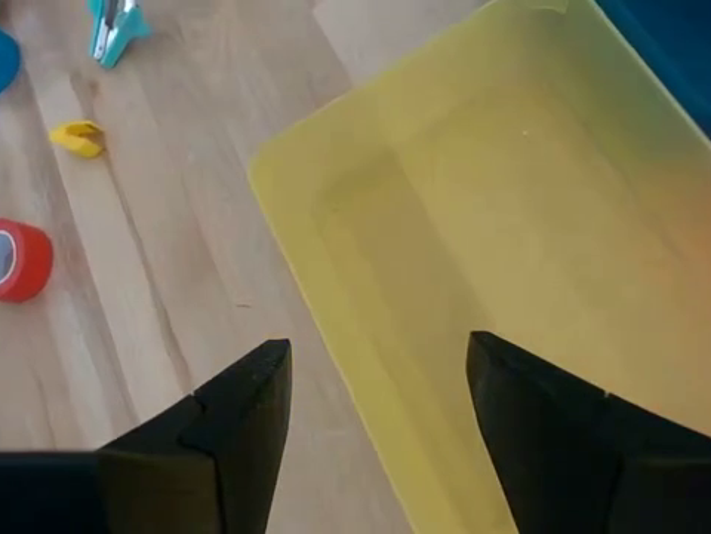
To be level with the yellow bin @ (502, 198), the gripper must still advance 7.2 inches.
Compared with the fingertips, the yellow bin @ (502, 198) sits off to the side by 3.5 inches to the right.
